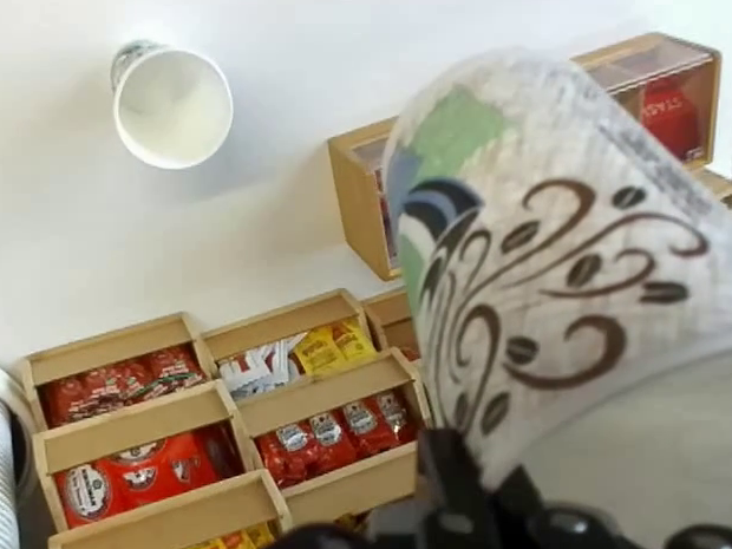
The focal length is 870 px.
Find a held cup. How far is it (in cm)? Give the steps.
Pixel: (567, 244)
Opposite edges: (485, 487), (723, 206)
Span in the image = sqrt((723 - 485)^2 + (487 - 206)^2) = 368 px
Actual span: about 6.4 cm
Depth = focal length * actual span / span in the image = 870 * 6.4 / 368 = 15.1 cm
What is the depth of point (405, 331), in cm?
89.3
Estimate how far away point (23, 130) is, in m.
0.714
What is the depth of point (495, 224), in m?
0.162
